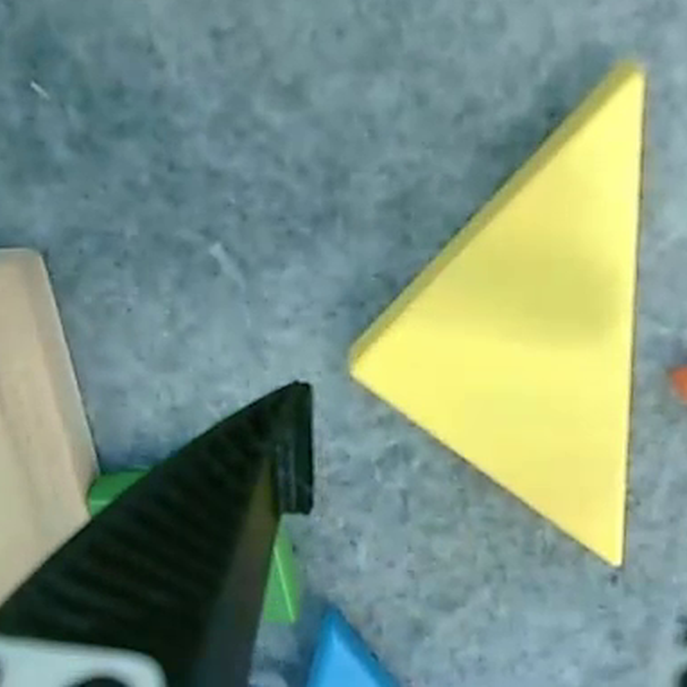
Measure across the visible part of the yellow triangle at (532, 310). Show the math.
Actual span ≈ 4.2 cm
Endpoints: (392, 304), (634, 315)
Span in pixels = √((634 - 392)² + (315 - 304)²) = 242 px
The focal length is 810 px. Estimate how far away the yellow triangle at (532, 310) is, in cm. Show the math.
Distance = focal length · actual span / span in pixels = 810 · 4.2 / 242 = 14.1 cm
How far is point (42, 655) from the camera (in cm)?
7.3
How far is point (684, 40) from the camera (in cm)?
13.0
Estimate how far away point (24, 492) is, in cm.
16.4
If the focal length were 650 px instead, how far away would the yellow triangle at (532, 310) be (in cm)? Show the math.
Distance = focal length · actual span / span in pixels = 650 · 4.2 / 242 = 11.3 cm
